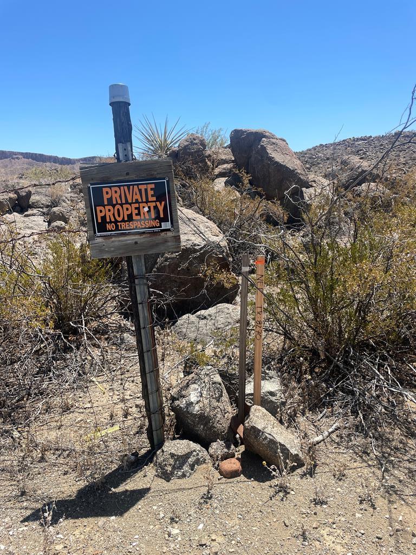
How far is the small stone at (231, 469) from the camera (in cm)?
283.6
